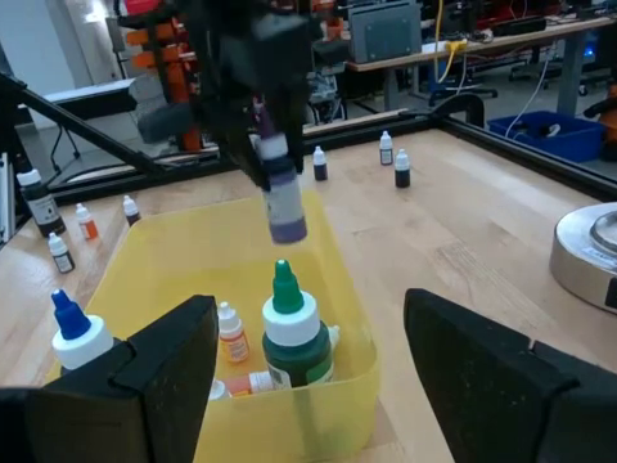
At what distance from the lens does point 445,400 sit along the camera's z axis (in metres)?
0.09

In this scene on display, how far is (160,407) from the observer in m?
0.06

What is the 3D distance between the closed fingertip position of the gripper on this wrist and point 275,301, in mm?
89

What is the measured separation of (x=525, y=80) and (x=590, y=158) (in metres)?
1.65

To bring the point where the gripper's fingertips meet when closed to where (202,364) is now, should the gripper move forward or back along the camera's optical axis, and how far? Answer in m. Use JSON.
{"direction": "back", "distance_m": 0.025}

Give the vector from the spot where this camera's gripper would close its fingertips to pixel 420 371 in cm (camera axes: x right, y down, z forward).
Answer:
(2.5, 1.3, -1.1)

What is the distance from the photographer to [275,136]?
0.35 metres

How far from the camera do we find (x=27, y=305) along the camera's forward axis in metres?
0.41

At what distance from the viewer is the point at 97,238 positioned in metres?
0.54

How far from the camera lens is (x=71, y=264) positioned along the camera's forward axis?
0.47 meters

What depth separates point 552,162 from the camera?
511 millimetres

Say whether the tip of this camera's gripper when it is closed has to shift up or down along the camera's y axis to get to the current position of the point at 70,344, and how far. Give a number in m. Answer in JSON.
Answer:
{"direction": "down", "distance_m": 0.037}

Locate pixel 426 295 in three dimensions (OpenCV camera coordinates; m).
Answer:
(0.028, 0.015, 0.101)

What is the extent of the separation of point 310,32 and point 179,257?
25.7 cm

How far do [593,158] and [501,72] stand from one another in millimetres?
1946

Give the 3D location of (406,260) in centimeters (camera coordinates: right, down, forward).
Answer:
(9.1, 2.7, 40.2)

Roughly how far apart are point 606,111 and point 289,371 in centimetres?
282.4

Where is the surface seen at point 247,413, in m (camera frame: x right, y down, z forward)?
(-0.030, 0.088, 0.199)

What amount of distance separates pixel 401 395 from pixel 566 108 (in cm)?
270.5

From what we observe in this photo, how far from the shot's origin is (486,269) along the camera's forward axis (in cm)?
37.4

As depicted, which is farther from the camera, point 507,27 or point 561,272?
point 507,27

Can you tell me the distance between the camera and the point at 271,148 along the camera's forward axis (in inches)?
13.60

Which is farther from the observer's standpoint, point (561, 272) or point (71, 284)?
point (71, 284)

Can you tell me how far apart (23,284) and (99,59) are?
4.29 meters

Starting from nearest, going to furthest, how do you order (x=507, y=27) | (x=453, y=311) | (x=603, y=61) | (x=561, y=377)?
1. (x=561, y=377)
2. (x=453, y=311)
3. (x=507, y=27)
4. (x=603, y=61)

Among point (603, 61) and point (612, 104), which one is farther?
point (603, 61)

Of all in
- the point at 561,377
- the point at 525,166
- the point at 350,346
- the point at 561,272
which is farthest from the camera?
the point at 525,166
